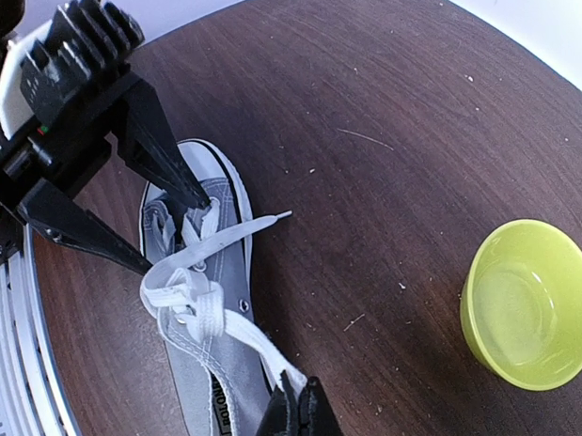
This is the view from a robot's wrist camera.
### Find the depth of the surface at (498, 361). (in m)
0.172 meters

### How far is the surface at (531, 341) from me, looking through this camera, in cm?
17.2 centimeters

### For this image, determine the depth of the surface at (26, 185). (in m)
0.121 meters

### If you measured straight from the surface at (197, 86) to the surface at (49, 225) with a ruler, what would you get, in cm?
27.7 centimeters

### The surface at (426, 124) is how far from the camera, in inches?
11.2 inches

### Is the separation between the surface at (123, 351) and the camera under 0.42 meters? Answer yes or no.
yes

